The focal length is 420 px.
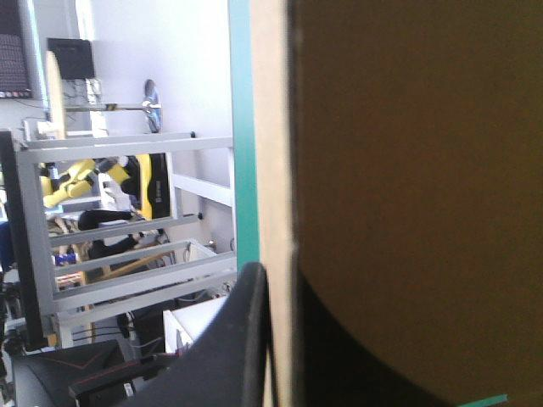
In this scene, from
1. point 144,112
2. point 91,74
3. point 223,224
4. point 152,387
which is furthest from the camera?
point 91,74

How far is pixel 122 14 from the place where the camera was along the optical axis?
350.1 cm

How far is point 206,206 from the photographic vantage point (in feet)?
9.114

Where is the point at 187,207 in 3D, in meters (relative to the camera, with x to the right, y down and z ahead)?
(-0.594, 0.181, 3.072)

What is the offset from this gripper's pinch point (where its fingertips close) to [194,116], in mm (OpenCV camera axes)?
(-469, -454, 2556)

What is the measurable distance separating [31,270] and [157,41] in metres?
2.107

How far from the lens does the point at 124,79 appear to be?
373.6 centimetres

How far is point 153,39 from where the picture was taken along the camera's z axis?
119.31 inches

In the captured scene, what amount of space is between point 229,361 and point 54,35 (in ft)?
15.655

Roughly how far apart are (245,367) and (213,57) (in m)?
2.435

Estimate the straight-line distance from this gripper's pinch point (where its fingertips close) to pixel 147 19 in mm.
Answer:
3323

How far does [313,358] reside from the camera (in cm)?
7.1

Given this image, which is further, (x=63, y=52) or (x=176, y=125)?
(x=63, y=52)

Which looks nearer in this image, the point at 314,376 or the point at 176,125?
the point at 314,376

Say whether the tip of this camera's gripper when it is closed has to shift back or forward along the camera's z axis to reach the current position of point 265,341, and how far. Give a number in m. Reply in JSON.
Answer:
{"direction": "back", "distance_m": 0.030}

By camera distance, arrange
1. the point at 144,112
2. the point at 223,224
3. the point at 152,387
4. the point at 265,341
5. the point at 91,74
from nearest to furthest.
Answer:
the point at 152,387
the point at 265,341
the point at 223,224
the point at 144,112
the point at 91,74

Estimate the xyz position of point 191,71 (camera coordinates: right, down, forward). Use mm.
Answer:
(-478, -693, 2619)

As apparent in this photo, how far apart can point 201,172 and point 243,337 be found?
107.50 inches

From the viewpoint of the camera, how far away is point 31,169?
127.1 cm

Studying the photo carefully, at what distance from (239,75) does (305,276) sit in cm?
44.0

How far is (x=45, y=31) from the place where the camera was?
406.8 centimetres

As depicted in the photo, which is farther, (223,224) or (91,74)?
(91,74)

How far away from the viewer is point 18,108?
13.161ft

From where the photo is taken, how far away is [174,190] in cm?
306.4

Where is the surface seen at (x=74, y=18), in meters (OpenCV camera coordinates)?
(-1.924, -1.637, 4.210)

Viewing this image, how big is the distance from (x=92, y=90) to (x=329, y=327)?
4573mm

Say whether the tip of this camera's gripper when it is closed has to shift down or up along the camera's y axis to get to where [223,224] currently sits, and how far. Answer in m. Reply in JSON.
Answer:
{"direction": "down", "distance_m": 0.228}
